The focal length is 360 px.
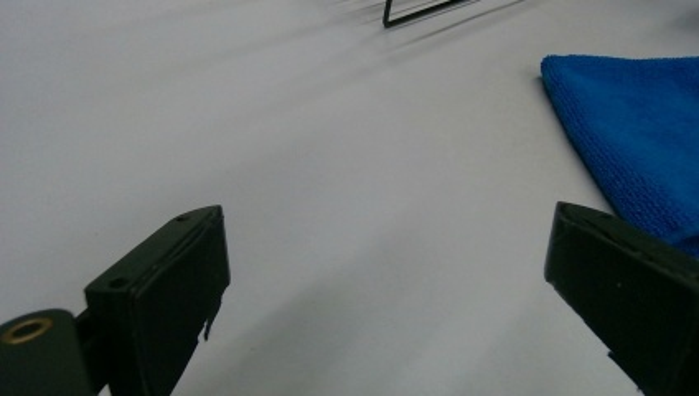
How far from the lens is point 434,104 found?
23.1 cm

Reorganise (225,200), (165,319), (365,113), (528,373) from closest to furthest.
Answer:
(165,319), (528,373), (225,200), (365,113)

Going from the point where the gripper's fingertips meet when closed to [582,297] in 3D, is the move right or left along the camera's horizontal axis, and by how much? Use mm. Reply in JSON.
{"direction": "right", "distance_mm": 43}

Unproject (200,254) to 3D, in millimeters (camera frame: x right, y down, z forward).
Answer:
(-33, 12, 78)

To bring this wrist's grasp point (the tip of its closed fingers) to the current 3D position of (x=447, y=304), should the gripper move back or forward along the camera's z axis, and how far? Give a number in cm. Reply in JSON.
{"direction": "forward", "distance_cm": 3.7}

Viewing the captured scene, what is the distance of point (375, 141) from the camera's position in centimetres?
20.4

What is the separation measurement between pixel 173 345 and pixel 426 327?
0.100m

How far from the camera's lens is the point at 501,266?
0.164m

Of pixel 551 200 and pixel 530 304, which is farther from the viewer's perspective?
pixel 551 200

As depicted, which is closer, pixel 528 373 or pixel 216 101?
pixel 528 373

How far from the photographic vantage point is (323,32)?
267mm

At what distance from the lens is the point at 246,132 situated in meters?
0.196

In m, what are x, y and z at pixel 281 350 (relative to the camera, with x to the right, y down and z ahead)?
(-0.025, 0.056, 0.131)

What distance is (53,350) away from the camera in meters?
0.057

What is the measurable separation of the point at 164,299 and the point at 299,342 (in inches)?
3.02

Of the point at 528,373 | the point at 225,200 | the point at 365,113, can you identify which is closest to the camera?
the point at 528,373

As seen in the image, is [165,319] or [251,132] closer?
[165,319]

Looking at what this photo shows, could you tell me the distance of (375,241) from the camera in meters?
0.164

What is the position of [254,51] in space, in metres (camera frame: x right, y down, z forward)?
(-0.065, -0.099, 0.242)

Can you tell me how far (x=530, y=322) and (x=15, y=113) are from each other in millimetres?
268

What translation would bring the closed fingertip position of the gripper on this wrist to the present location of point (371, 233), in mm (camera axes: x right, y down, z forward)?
(1, 9, 53)

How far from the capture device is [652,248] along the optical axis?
7.0 cm

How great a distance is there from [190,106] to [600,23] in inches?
14.68

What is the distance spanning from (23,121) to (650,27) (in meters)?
0.502

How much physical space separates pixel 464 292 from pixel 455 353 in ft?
0.087

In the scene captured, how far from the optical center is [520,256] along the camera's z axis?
169 millimetres

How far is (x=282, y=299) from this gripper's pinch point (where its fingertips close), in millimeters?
57
